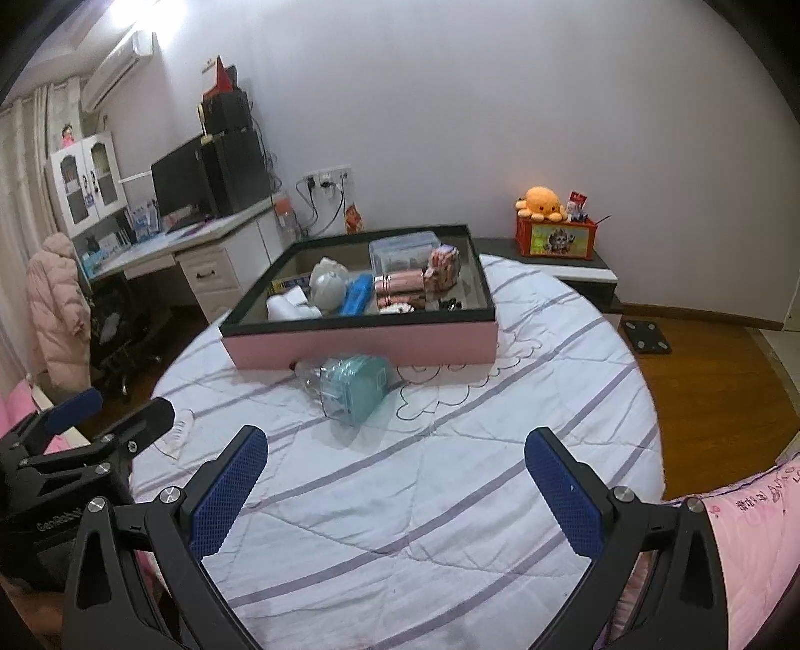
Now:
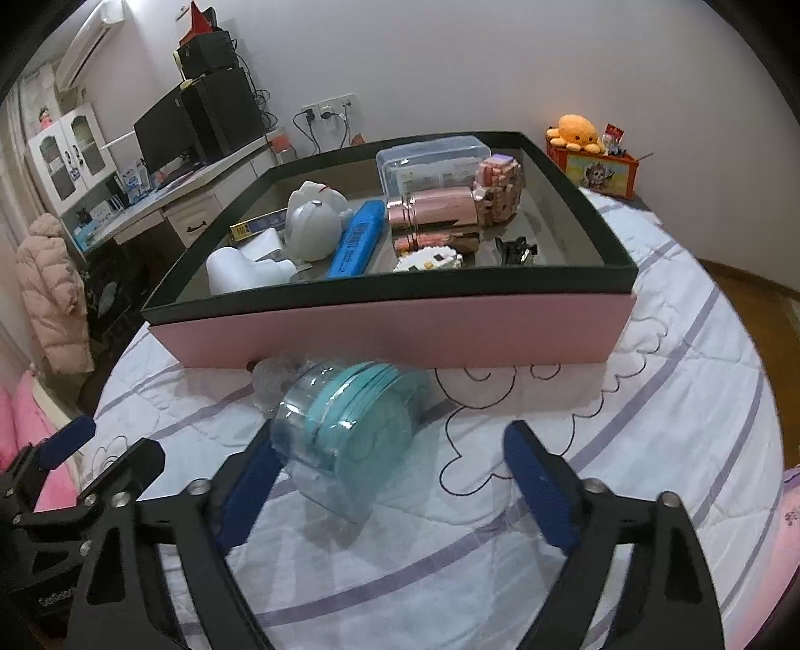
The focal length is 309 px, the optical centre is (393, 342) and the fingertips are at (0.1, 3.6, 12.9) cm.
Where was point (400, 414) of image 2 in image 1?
[376, 379]
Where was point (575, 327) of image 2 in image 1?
[467, 340]
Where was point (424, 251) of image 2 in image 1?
[393, 306]
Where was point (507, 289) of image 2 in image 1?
[434, 321]
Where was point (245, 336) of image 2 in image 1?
[289, 347]
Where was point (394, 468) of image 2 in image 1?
[372, 411]
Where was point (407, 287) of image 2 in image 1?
[383, 320]
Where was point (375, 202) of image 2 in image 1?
[367, 276]
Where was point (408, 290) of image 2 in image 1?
[384, 322]
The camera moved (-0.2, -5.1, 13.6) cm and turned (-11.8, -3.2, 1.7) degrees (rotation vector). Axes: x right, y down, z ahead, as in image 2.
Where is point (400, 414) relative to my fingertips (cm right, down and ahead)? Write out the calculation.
Same point in image 1: (376, 379)
Lens distortion: small
Without the rotation = (376, 379) rotated by (11.8, 3.2, -1.7) degrees = (394, 315)
Parallax in y = 315 - 414 = -99 px
Pixels from centre = 315 - 342 = -27 px
Depth = (focal length · move down - pixels from centre · move ahead) / parallax = (309 · (-5.1) - (-27) · 13.6) / (-99) = (-1575.9 - (-367.2)) / (-99) = -1208.7 / (-99) = 12.2 cm
Right of the camera = (x - centre x) · depth / focal length = (400 - 393) · 12.2 / 309 = 0.3 cm
Down from the camera = (y - centre y) · depth / focal length = (414 - 342) · 12.2 / 309 = 2.8 cm
From the fingertips = (right, down, depth) - fingertips = (0.3, 2.8, 12.2) - (0.1, 3.6, 12.9) = (0.2, -0.8, -0.7) cm
Would the fingertips close on that exact spot? yes
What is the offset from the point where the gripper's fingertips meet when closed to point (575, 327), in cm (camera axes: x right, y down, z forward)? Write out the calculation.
Same point in image 1: (467, 340)
Lens distortion: too large to triangulate
Depth ≈ 11.7 cm
Right of the camera ≈ 7.9 cm
Down from the camera ≈ -0.7 cm
From the fingertips = (right, down, depth) - fingertips = (7.9, -0.7, 11.7) - (0.1, 3.6, 12.9) = (7.8, -4.3, -1.2) cm
Would the fingertips close on that exact spot? no
